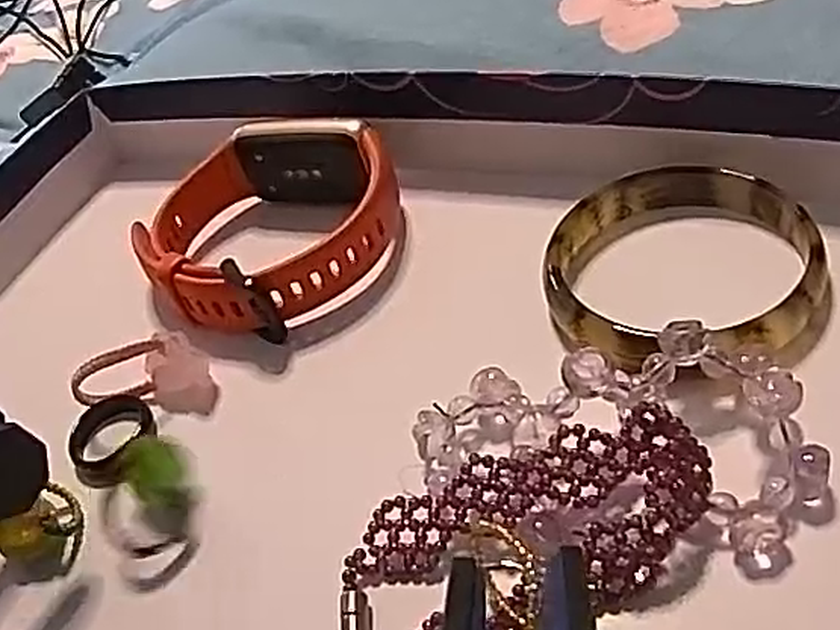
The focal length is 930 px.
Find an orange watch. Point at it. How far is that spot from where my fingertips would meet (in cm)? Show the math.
Where the fingertips would meet: pixel (515, 613), depth ≈ 12.9 cm
Orange watch: pixel (271, 158), depth ≈ 24.2 cm
Ahead = object depth − fingertip depth = 24.2 − 12.9 = 11.3 cm
Right of the fingertips ≈ -6.5 cm
Down from the fingertips ≈ -9.0 cm
Distance = √(ahead² + right² + down²) = √(11.3² + (-6.5)² + (-9.0)²) = 15.8 cm
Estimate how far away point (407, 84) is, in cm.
23.6
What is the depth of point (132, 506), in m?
0.188
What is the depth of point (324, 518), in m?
0.176
